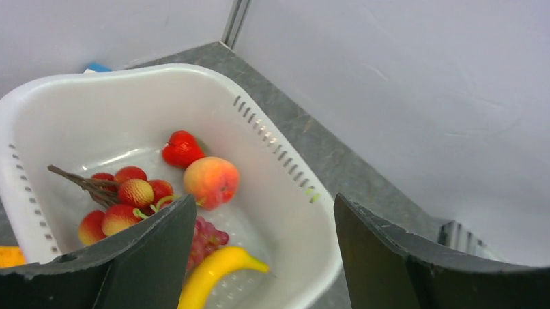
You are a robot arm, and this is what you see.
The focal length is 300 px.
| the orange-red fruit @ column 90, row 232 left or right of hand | Left. |
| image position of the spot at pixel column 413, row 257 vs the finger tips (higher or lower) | Lower. |
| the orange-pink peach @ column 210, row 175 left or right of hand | Left. |
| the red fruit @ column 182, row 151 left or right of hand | Left. |
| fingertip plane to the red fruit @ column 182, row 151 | 22 centimeters. |
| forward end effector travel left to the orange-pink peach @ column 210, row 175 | 17 centimeters. |
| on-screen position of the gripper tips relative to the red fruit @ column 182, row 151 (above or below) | Below. |
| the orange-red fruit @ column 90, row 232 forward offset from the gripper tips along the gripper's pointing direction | 7 centimeters. |
